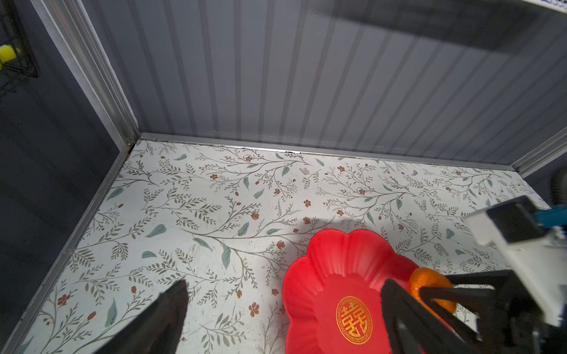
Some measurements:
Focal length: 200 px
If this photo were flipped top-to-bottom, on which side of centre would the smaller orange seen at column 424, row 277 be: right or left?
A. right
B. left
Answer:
A. right
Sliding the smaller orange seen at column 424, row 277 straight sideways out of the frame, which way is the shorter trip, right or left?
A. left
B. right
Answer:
B. right
